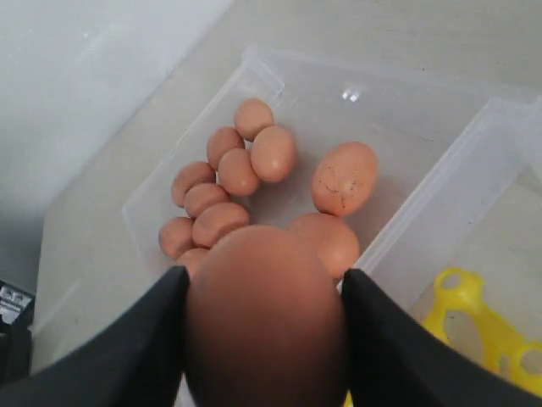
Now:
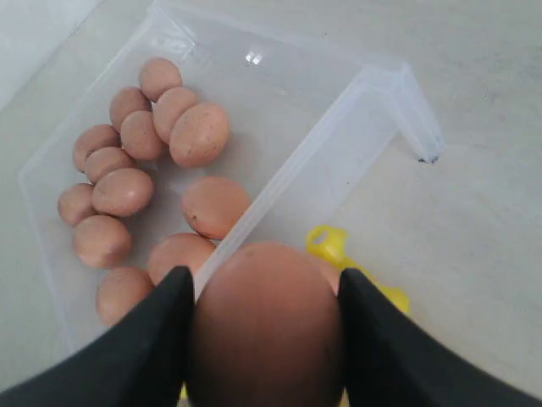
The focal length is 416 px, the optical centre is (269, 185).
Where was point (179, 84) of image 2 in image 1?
[272, 123]
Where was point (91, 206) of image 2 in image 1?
[191, 239]
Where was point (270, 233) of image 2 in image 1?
[387, 273]
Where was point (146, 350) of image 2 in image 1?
on the gripper
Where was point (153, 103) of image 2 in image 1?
[247, 142]
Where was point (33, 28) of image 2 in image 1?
[131, 76]
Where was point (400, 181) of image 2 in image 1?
[530, 221]
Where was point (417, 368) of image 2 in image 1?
on the gripper
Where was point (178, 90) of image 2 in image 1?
[273, 128]
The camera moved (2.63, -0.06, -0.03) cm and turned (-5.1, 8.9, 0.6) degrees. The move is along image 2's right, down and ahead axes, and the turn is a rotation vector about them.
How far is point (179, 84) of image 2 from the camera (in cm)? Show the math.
Same point in image 1: (272, 123)
Lens distortion: small
Without the rotation = (272, 123) rotated by (5.1, -8.9, -0.6) degrees = (205, 84)
Parallax in x = 205 - 179 = 26 px
Pixels from centre = 205 - 269 = -64 px
Depth = (focal length * move right - pixels from centre * move ahead) / parallax = (416 * 2.63 - (-64) * (-0.03)) / 26 = (1094.08 - 1.92) / 26 = 1092.16 / 26 = 42.0 cm
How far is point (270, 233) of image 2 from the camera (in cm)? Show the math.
Same point in image 1: (387, 273)
Lens distortion: small
Without the rotation = (387, 273) rotated by (5.1, -8.9, -0.6) degrees = (319, 232)
Parallax in x = 319 - 270 = 49 px
Pixels from centre = 319 - 269 = 50 px
Depth = (focal length * move right - pixels from centre * move ahead) / parallax = (416 * 2.63 - 50 * (-0.03)) / 49 = (1094.08 - (-1.5)) / 49 = 1095.58 / 49 = 22.4 cm
